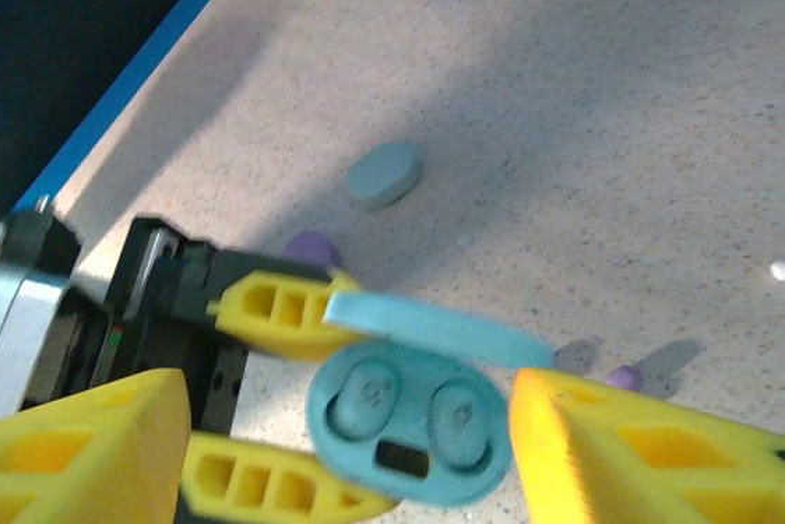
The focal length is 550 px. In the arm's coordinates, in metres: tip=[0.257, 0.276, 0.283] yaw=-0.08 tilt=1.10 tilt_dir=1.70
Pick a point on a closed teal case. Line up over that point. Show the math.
Closed teal case: at (383, 175)
Going straight down, the gripper lands at: (447, 458)
Offset right in the image ≈ -0.065 m
Offset up in the image ≈ 0.228 m
Image right, in the arm's axes = (cos(yaw), sin(yaw)) = (cos(-0.08), sin(-0.08)) = (0.997, -0.080)
Image up, in the arm's axes = (-sin(yaw), cos(yaw)) = (0.080, 0.997)
Move = offset right * image right + offset up * image up = -0.065 * (0.997, -0.080) + 0.228 * (0.080, 0.997) = (-0.047, 0.233) m
Goal = tip + move = (0.257, 0.276) + (-0.047, 0.233) = (0.210, 0.509) m
Length of the move = sqrt((-0.047)^2 + 0.233^2) = 0.238 m
Lined up already (within 0.02 m)? 0.238 >= 0.02, so no
